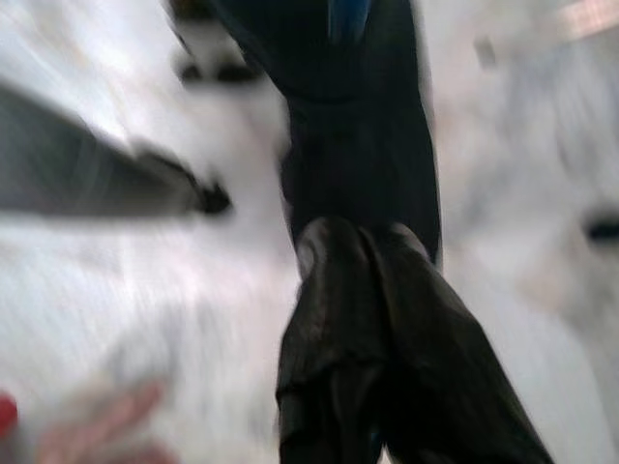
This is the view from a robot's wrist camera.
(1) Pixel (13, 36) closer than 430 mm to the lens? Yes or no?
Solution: No
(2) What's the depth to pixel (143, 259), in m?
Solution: Roughly 0.797 m from the viewpoint.
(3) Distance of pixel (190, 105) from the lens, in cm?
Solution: 79.9 cm from the camera.
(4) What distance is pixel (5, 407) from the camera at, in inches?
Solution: Estimated at 30.3 in.
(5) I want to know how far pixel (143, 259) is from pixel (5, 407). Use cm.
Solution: Around 39.1 cm, point to point.
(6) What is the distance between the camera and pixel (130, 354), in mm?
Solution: 801 mm from the camera.
